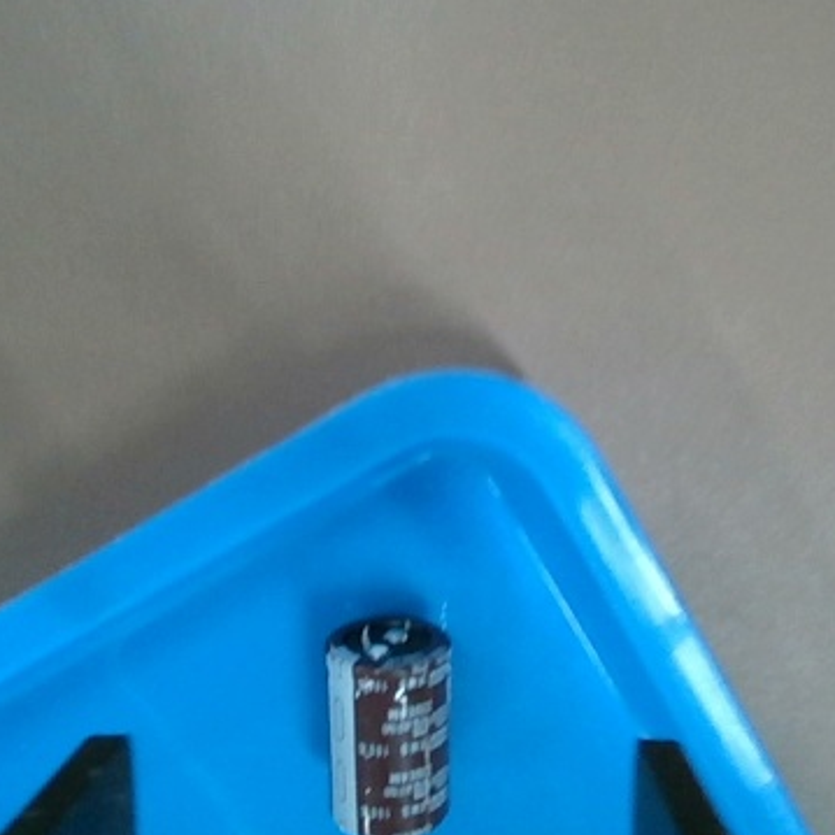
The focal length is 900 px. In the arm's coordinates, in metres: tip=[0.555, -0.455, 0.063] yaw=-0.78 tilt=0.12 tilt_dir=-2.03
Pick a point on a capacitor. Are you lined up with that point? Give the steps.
Capacitor: at (389, 661)
Where the gripper would land: (387, 697)
Gap right in the picture ≈ 0.001 m
Gap up in the picture ≈ 0.008 m
Picture right, in the arm's axes = (cos(yaw), sin(yaw)) = (cos(-0.78), sin(-0.78)) = (0.711, -0.703)
Picture up, in the arm's axes = (-sin(yaw), cos(yaw)) = (0.703, 0.711)
Move = gap right × picture right + gap up × picture up = 0.001 × (0.711, -0.703) + 0.008 × (0.703, 0.711) = (0.006, 0.005) m
New position = tip + move = (0.555, -0.455) + (0.006, 0.005) = (0.561, -0.450) m
Length of the move = √(0.006² + 0.005²) = 0.008 m
Lined up (within 0.02 m)? 0.008 < 0.02, so yes
